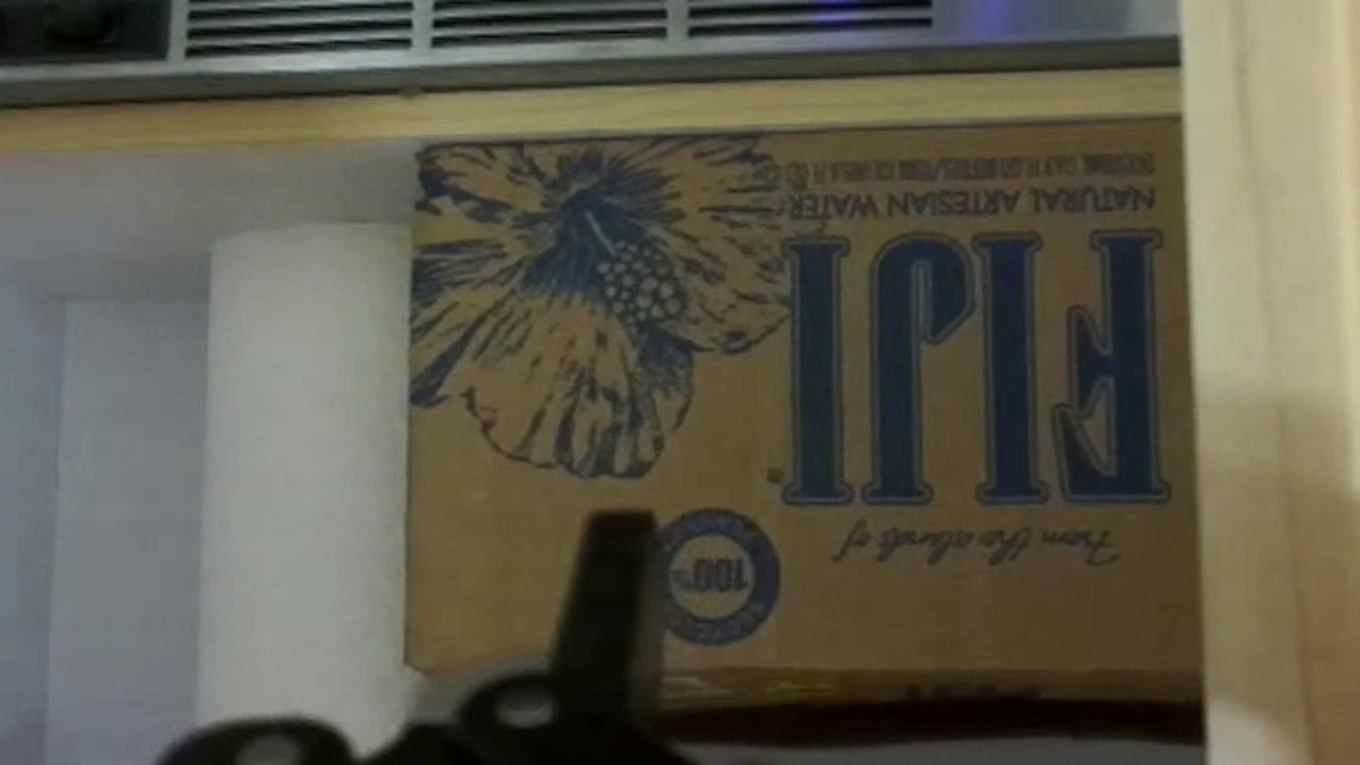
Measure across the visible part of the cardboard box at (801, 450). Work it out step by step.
True size ~ 19.5 cm
Endpoints: (799, 134), (804, 699)
Apparent size = sqrt((804 - 799)**2 + (699 - 134)**2) = 565 px
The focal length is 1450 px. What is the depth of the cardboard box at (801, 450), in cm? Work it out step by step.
Depth = focal length * true size / apparent size = 1450 * 19.5 / 565 = 50.0 cm
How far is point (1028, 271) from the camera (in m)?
0.491
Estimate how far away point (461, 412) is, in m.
0.506
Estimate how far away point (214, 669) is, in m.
0.624
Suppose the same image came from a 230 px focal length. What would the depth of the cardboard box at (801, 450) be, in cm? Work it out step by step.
Depth = focal length * true size / apparent size = 230 * 19.5 / 565 = 7.9 cm
